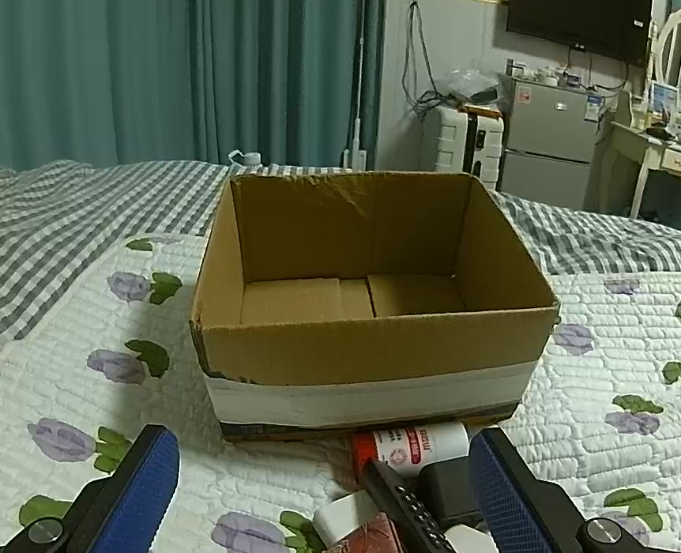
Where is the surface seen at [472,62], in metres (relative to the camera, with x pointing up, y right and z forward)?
(0.995, 0.617, 2.049)

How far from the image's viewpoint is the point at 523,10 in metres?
1.857

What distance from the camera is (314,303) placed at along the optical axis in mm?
434

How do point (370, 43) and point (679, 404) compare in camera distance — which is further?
point (370, 43)

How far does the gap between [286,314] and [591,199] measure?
2.175m

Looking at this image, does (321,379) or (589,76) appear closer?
(321,379)

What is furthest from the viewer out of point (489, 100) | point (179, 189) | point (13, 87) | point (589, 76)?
point (589, 76)

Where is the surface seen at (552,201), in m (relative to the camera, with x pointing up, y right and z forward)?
(0.331, 0.916, 1.950)

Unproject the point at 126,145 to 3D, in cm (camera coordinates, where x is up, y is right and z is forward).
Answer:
(50.0, -79.5, 165.3)

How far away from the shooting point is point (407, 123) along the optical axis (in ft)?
7.336

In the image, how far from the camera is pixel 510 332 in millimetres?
277

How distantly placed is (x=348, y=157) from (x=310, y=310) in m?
2.050

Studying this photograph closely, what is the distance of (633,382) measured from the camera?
38.2 cm

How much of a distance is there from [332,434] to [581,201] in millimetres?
1993

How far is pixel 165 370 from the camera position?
358 millimetres

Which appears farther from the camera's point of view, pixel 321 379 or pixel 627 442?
pixel 627 442

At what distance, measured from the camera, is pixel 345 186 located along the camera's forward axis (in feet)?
1.354

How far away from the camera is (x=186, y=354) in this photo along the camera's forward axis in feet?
1.249

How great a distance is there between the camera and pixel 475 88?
177.4 cm

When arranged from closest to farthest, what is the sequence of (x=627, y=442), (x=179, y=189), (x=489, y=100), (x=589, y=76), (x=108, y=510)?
(x=108, y=510)
(x=627, y=442)
(x=179, y=189)
(x=489, y=100)
(x=589, y=76)

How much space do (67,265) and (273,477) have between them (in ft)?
0.918

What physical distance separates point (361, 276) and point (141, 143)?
5.345 feet

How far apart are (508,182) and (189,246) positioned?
67.05 inches
